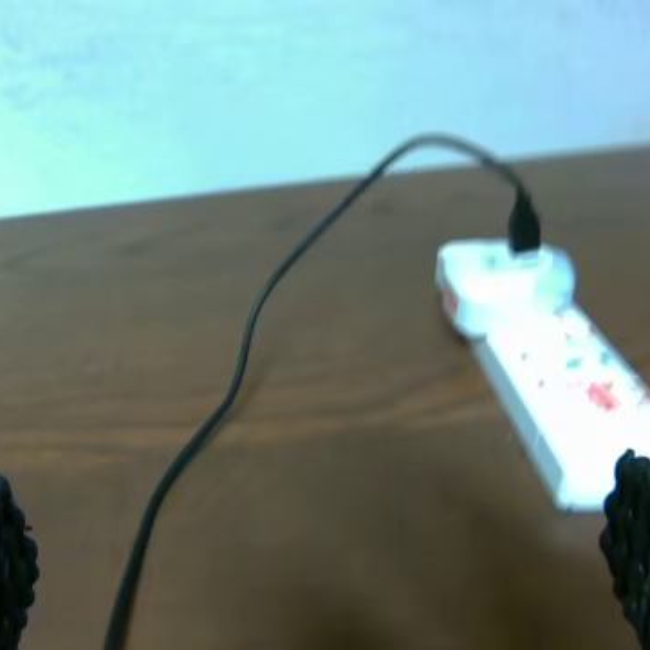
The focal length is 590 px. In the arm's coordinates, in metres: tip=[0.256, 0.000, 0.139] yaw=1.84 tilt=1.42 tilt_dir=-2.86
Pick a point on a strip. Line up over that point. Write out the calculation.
Strip: at (560, 369)
Spot straight below the gripper: below the image
Error right in the image ~ 0.122 m
Error up in the image ~ 0.180 m
Image right, in the arm's axes = (cos(yaw), sin(yaw)) = (cos(1.84), sin(1.84)) = (-0.266, 0.964)
Image up, in the arm's axes = (-sin(yaw), cos(yaw)) = (-0.964, -0.266)
Move = error right * image right + error up * image up = 0.122 * (-0.266, 0.964) + 0.180 * (-0.964, -0.266) = (-0.206, 0.070) m
Goal = tip + move = (0.256, 0.000) + (-0.206, 0.070) = (0.050, 0.070) m
Distance to move = sqrt((-0.206)**2 + 0.070**2) = 0.218 m
Lined up to begin with (within 0.02 m)? 0.218 >= 0.02, so no
